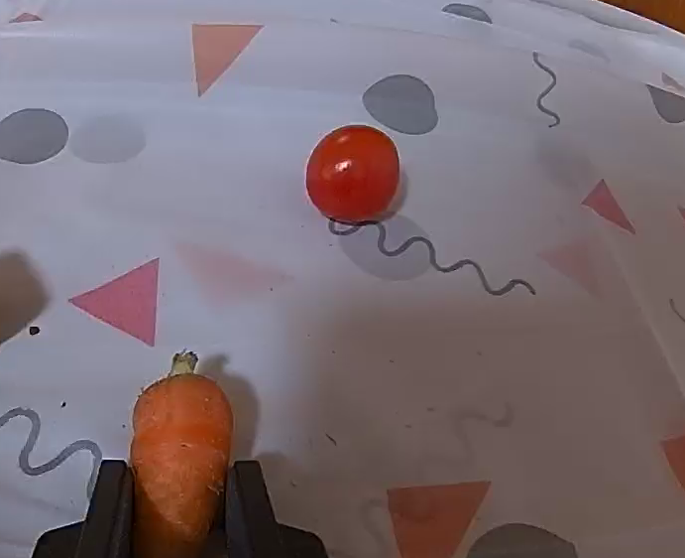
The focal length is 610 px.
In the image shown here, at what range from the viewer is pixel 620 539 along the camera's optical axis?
13.3 cm

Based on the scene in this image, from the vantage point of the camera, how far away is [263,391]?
0.143 m

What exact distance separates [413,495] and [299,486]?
2.6 cm

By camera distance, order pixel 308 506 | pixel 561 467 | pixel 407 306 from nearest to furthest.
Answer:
pixel 308 506 < pixel 561 467 < pixel 407 306

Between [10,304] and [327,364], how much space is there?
0.085 metres

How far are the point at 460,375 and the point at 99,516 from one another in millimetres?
100

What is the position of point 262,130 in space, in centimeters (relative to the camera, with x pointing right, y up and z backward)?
(-2.7, 5.4, -21.5)

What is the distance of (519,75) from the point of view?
0.240m

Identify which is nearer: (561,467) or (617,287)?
(561,467)

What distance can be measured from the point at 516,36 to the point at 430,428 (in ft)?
0.846

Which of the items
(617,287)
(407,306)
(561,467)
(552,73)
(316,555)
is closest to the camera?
(316,555)

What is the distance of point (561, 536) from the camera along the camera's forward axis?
13.1 cm

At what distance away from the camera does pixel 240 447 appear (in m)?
0.131

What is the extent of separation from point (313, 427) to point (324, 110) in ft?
0.432

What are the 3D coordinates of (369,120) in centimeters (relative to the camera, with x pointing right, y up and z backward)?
(1.2, 6.0, -22.8)

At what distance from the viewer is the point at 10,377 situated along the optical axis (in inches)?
5.06

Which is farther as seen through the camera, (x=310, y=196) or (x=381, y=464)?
(x=310, y=196)

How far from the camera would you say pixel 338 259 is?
7.11 inches

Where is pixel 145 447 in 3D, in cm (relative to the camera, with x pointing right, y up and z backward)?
(-3.8, -3.3, -11.2)

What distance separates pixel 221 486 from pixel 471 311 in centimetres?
9.4

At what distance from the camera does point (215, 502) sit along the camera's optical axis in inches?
4.38

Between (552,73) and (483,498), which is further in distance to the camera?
(552,73)

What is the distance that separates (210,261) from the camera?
169mm
